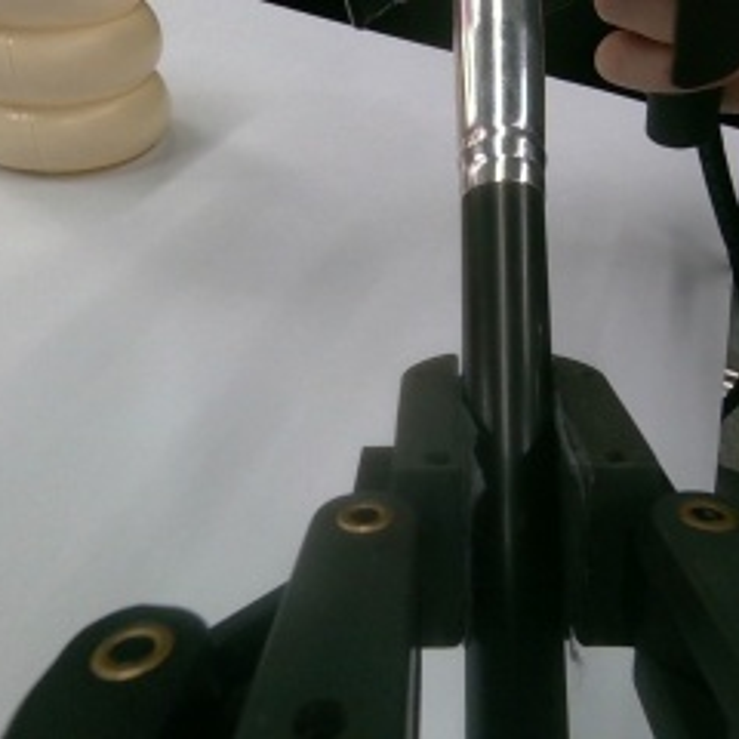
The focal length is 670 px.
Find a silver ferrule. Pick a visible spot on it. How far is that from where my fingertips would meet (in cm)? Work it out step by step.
Where the fingertips would meet: at (491, 414), depth ≈ 11.4 cm
Silver ferrule: at (484, 32), depth ≈ 8.7 cm
Forward = object depth - fingertip depth = 8.7 - 11.4 = -2.7 cm
Right of the fingertips ≈ -0.3 cm
Down from the fingertips ≈ -5.2 cm
Straight-line distance = sqrt(forward^2 + right^2 + down^2) = sqrt((-2.7)^2 + (-0.3)^2 + (-5.2)^2) = 5.9 cm
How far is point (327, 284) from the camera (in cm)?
28.3
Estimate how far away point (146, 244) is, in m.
0.286
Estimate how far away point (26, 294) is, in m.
0.253
